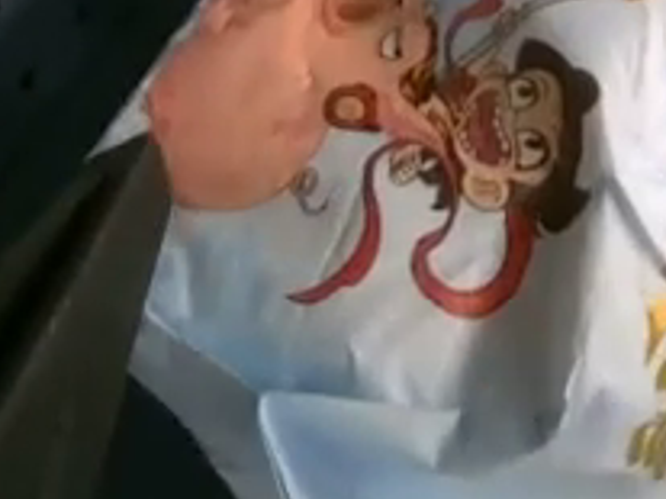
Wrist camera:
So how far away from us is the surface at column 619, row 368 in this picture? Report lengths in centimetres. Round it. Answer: 11 centimetres.
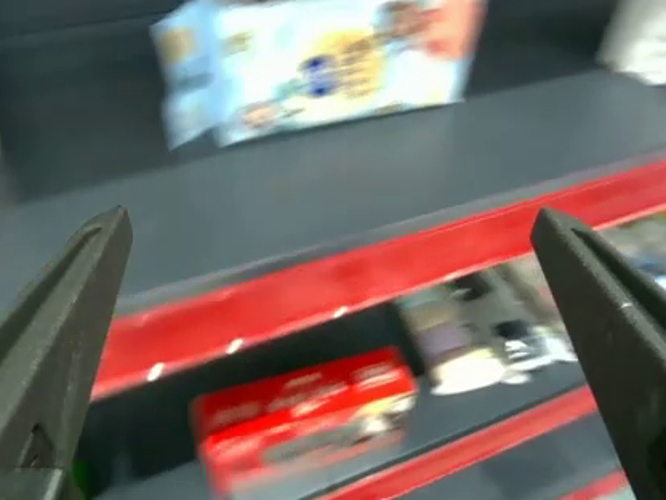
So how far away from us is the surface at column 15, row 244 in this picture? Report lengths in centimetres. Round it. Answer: 33 centimetres.
